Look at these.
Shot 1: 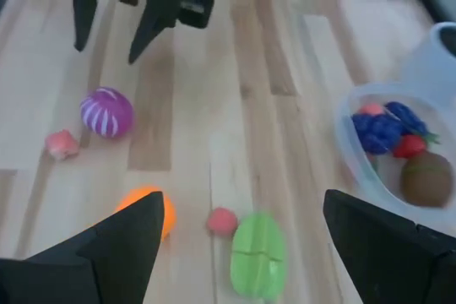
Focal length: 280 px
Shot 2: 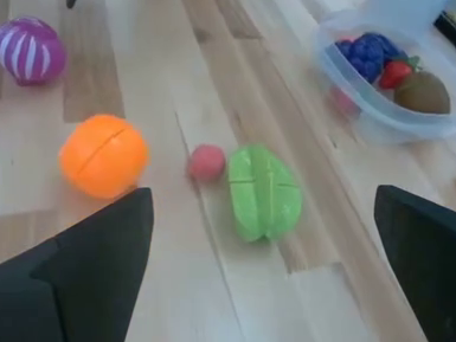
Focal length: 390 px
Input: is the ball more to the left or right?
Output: left
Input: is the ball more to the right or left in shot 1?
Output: left
